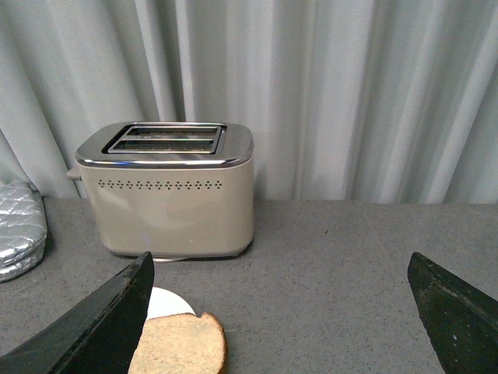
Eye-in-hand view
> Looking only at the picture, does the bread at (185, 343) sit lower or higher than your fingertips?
Lower
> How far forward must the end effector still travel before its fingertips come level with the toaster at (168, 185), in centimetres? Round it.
29 centimetres
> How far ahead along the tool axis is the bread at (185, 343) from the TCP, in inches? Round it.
5 inches
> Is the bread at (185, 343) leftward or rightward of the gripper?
Left
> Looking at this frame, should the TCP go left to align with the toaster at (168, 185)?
Yes
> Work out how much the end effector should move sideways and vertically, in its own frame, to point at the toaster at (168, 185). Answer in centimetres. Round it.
12 centimetres to the left, 13 centimetres down
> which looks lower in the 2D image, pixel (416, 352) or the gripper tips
Pixel (416, 352)
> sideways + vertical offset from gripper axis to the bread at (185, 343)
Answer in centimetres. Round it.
8 centimetres to the left, 25 centimetres down
